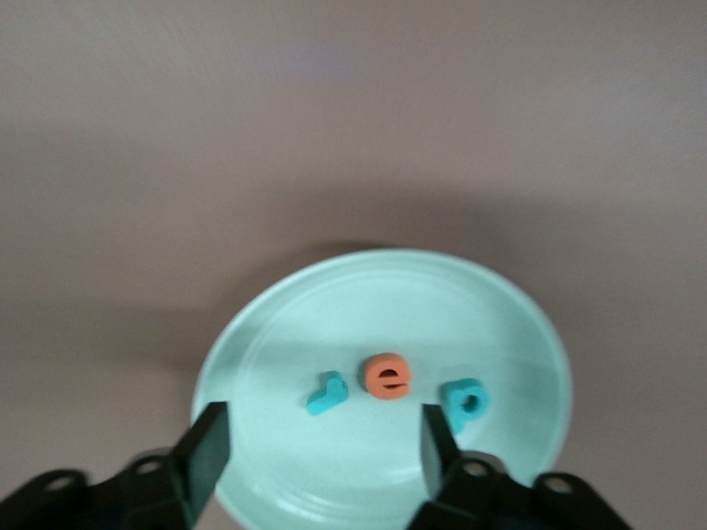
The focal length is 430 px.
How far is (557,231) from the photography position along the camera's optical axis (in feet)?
0.747

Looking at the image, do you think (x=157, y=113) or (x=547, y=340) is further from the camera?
(x=547, y=340)

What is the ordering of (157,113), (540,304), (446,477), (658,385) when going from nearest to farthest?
(446,477) < (157,113) < (540,304) < (658,385)

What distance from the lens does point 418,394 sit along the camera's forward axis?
249mm

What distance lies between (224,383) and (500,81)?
0.206 metres

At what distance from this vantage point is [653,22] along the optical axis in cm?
19.9

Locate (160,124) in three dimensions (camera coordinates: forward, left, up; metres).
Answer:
(0.198, 0.091, 0.066)

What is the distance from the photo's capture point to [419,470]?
0.267m

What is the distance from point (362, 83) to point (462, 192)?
72 millimetres

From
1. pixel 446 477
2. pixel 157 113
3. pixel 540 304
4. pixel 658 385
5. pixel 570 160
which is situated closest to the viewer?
pixel 446 477

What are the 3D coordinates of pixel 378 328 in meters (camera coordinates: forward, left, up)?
(0.234, -0.012, -0.034)

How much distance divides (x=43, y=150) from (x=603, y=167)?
27.4cm

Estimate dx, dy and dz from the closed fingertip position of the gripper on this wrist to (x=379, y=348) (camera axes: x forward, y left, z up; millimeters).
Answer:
(74, -24, 14)

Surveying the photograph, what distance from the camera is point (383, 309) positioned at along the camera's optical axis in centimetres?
23.0

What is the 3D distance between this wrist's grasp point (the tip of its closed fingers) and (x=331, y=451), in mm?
106

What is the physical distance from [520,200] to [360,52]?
0.355 feet

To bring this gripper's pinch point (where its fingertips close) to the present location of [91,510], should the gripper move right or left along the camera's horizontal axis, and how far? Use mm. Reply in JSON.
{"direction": "left", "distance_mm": 53}

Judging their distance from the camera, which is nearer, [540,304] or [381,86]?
[381,86]

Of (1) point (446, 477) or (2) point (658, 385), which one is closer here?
(1) point (446, 477)

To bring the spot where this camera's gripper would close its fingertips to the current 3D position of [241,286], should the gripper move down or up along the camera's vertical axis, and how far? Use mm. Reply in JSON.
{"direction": "up", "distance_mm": 49}

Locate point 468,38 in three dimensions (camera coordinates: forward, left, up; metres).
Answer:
(0.196, -0.052, 0.106)

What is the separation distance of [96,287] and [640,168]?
0.288 m

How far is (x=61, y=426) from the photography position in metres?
0.242

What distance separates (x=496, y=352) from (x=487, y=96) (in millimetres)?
137

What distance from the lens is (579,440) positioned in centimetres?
27.2

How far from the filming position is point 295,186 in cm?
21.1

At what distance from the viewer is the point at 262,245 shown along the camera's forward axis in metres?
0.218
